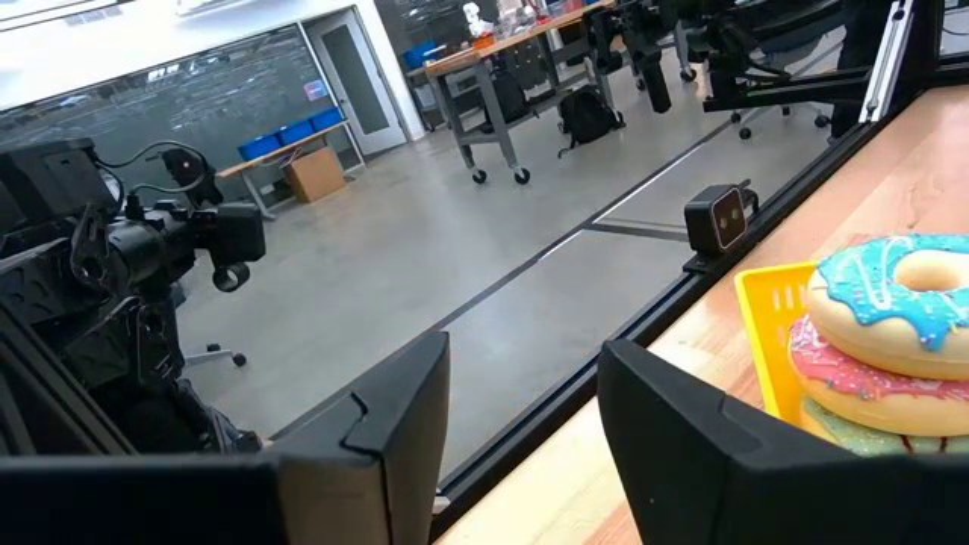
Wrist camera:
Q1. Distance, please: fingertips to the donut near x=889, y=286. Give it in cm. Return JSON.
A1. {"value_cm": 18.1}

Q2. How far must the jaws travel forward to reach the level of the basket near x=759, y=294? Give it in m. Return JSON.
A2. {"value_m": 0.153}

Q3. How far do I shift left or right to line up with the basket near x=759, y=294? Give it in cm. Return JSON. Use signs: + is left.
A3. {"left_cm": -14.2}

